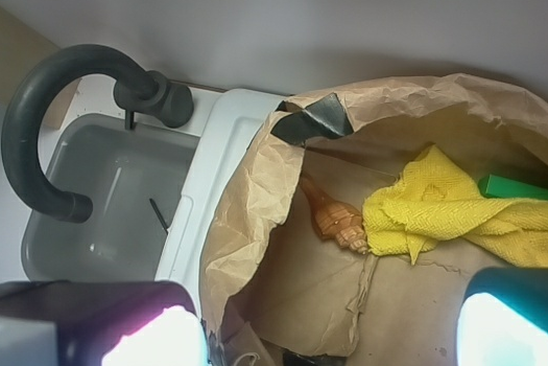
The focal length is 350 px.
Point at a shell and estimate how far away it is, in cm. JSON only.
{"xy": [333, 218], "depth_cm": 25.2}
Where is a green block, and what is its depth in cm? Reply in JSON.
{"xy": [525, 190], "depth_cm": 22.9}
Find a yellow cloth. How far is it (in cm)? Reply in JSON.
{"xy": [470, 218], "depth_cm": 22.4}
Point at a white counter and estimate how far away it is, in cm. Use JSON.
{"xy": [219, 152], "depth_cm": 30.2}
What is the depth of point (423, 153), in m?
0.26
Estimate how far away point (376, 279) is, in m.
0.26
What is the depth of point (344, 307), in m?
0.25
